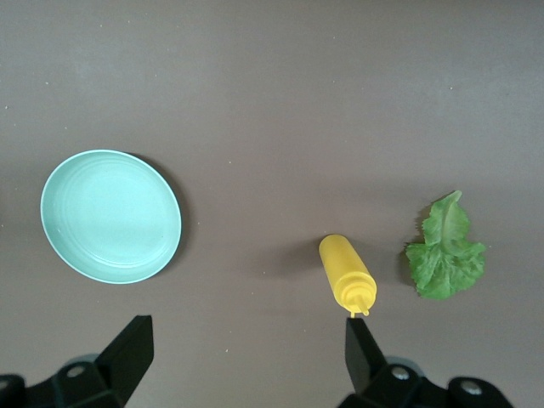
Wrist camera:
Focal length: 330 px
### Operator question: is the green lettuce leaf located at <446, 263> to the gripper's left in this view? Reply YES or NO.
NO.

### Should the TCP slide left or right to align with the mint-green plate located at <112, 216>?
Easy: left.

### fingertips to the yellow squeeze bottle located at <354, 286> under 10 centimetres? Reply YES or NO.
NO.

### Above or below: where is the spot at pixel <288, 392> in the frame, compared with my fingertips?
In the frame, the spot at pixel <288, 392> is below the fingertips.

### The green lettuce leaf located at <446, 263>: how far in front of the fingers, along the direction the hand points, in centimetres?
About 31.9 centimetres, forward only.

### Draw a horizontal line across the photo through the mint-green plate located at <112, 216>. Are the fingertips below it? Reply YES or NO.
YES.

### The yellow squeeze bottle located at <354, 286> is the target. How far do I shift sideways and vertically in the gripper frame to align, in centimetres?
It's 9.8 centimetres to the right and 4.9 centimetres down in the gripper's frame.

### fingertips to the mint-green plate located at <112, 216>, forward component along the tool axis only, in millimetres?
Approx. 324 millimetres.

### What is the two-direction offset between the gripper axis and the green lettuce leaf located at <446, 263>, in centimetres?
To center the green lettuce leaf located at <446, 263> on the tool axis, the gripper moves 27.3 centimetres to the right and 6.6 centimetres down.

